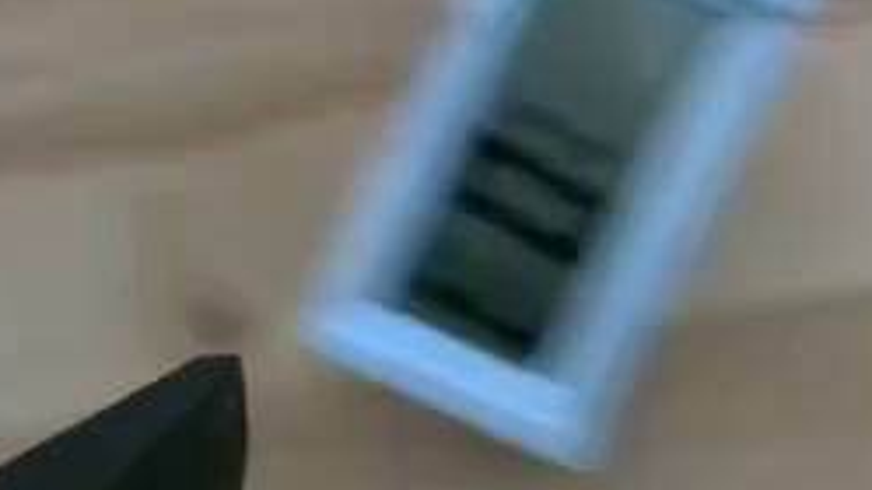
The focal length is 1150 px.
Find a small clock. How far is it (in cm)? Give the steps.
Pixel: (604, 71)
Endpoints: (411, 89), (709, 229)
Apparent size = √((709 − 411)² + (229 − 89)²) = 329 px
True size ≈ 4.0 cm
Distance from the camera = focal length × true size ÷ apparent size = 1150 × 4.0 ÷ 329 = 14.0 cm
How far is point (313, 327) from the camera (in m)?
0.140
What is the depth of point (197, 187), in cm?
15.1
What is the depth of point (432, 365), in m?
0.139
